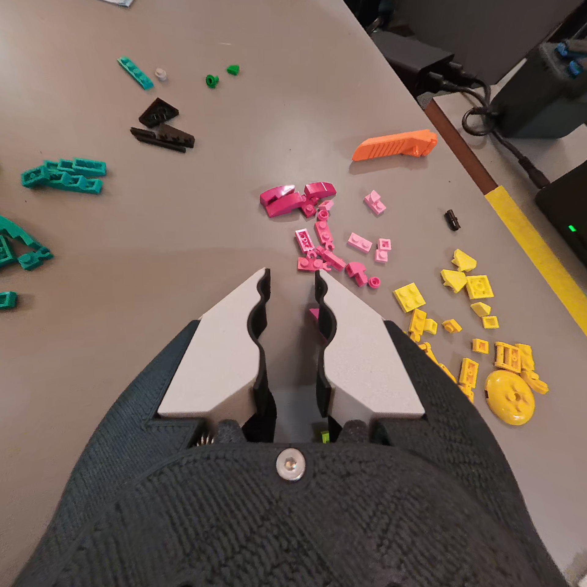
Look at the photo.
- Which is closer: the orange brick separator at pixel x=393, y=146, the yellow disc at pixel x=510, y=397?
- The yellow disc sits closer.
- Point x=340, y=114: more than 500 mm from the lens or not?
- no
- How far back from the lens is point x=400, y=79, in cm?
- Point x=400, y=79 sits about 25.6 cm away.
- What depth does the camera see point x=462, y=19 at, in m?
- The camera is 0.261 m from point x=462, y=19.
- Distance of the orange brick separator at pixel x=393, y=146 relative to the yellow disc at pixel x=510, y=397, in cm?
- Just about 18.9 cm.
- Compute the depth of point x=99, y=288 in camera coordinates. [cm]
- I'd estimate 13.8 cm.
